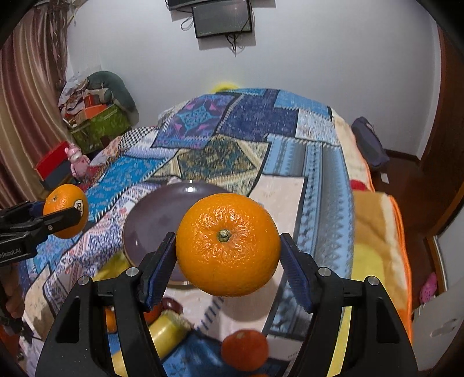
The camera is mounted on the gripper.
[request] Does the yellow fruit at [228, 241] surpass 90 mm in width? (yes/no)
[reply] No.
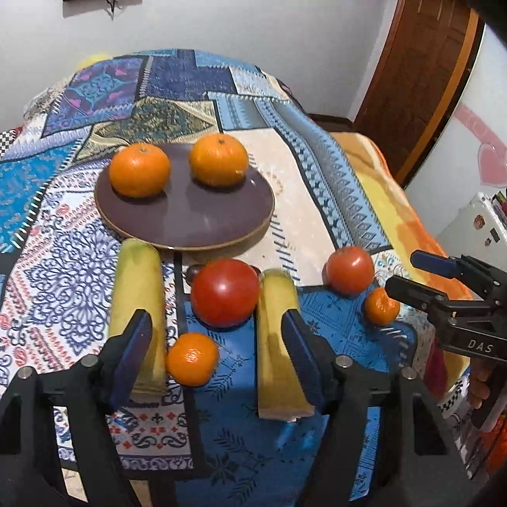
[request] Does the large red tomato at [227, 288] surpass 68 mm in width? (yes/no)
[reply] No.
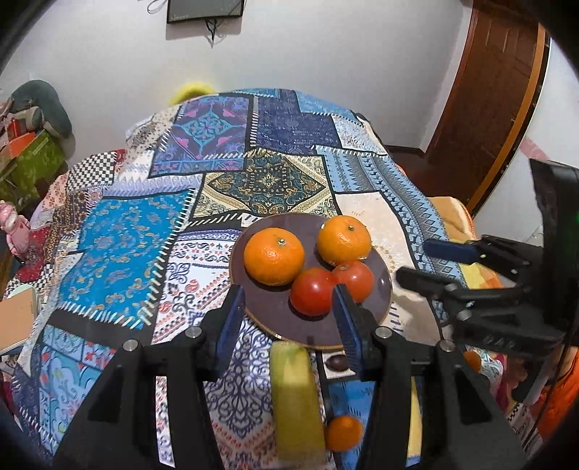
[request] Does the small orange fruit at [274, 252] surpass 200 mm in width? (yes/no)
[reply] No.
